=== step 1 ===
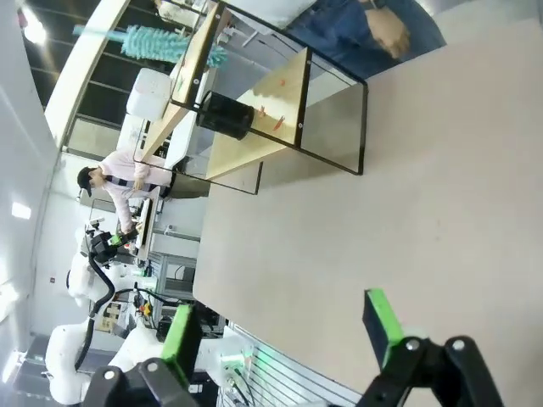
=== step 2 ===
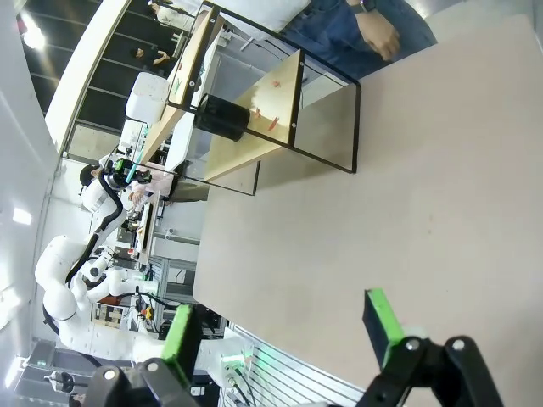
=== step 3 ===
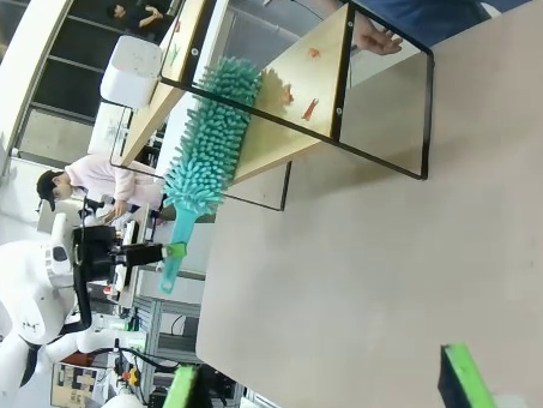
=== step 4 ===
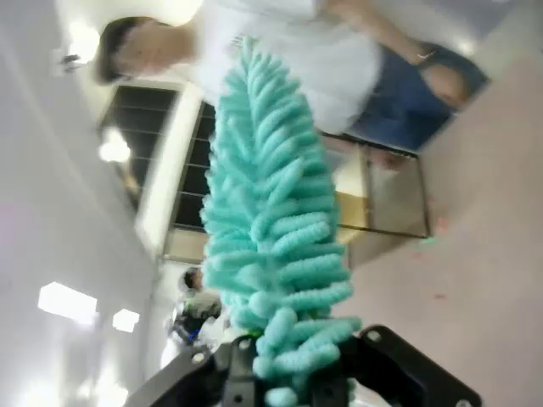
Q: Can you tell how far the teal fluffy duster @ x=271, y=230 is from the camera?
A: About 11.4 centimetres.
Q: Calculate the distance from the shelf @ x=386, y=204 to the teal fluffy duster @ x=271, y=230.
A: About 76.0 centimetres apart.
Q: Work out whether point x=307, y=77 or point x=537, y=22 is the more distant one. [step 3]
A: Point x=307, y=77 lies farther out.
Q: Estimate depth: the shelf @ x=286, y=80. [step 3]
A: About 62.4 centimetres from the camera.
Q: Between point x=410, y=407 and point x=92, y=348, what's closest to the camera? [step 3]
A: Point x=410, y=407 is nearer the lens.
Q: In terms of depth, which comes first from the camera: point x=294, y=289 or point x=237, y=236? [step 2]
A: That's point x=294, y=289.
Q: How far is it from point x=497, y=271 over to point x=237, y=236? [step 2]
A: roughly 74.6 centimetres
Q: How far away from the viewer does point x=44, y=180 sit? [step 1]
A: 435.6 centimetres, roughly.
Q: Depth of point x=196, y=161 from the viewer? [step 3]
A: 70.2 centimetres.
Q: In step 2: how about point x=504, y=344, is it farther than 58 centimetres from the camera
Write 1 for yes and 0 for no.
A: 0
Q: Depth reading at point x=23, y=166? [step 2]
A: 312.8 centimetres, roughly.
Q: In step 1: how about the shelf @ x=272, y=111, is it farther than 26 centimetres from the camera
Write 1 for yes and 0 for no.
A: 1
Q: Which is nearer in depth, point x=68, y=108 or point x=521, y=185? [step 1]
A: I'd say point x=521, y=185.
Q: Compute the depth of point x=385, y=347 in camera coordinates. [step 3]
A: Looks like 53.9 centimetres.
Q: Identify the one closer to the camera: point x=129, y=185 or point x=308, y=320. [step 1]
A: It's point x=308, y=320.
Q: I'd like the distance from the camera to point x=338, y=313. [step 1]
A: It's about 52.3 centimetres away.
